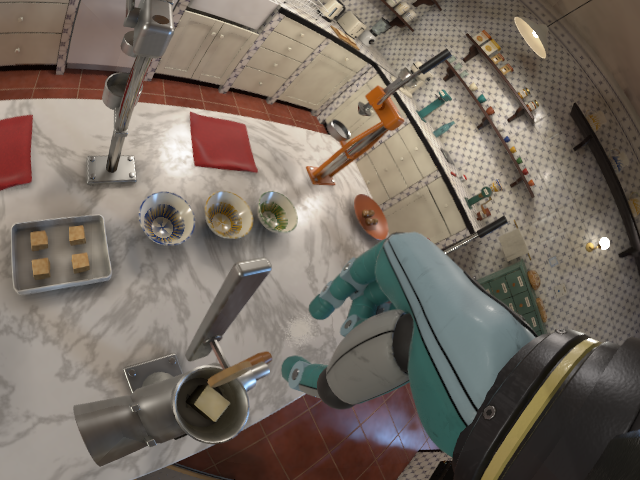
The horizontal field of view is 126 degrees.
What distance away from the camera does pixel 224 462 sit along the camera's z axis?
105.9 centimetres

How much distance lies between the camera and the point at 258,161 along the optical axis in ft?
2.799

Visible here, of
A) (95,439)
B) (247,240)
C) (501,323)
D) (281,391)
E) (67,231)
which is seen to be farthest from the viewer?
(247,240)

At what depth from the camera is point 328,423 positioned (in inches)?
60.69

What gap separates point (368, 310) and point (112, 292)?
0.498m

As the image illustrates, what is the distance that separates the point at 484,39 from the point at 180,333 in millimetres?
3286

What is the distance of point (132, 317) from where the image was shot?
44.8 cm

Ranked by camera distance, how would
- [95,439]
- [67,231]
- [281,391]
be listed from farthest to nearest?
[281,391] > [67,231] > [95,439]

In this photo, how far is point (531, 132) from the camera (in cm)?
208.6

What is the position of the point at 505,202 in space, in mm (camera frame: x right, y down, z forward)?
(1766, -357, 2367)

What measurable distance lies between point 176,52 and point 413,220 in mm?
2320

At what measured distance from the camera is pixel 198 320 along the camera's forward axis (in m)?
0.538

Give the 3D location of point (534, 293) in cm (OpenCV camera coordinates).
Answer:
(198.1, 49.4, 214.8)

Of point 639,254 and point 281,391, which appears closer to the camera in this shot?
point 281,391

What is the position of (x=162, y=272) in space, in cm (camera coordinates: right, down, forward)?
(-31.8, 6.6, 52.7)

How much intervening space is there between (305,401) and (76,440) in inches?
56.06

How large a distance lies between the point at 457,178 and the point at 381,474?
2.569 m

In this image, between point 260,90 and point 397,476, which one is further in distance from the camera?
point 260,90

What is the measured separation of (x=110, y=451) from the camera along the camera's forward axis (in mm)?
183

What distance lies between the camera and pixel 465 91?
2449mm

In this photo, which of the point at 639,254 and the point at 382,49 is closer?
the point at 639,254

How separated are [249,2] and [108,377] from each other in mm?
2113

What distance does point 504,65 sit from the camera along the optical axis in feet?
6.929
